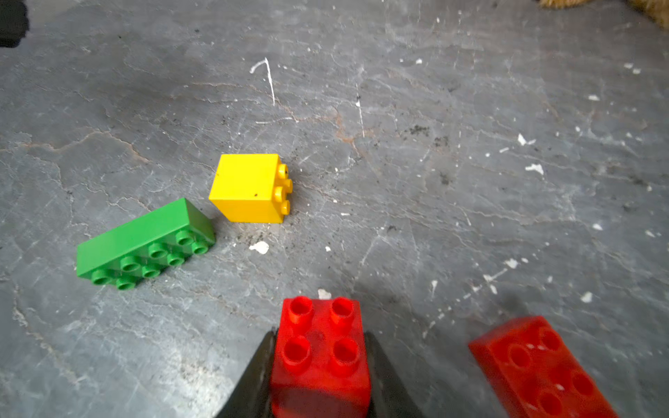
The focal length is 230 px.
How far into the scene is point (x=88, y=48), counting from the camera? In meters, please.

0.294 meters

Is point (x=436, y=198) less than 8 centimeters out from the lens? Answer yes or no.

no

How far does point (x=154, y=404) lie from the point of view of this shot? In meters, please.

0.125 meters

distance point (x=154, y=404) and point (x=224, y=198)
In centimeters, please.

10.9 centimeters

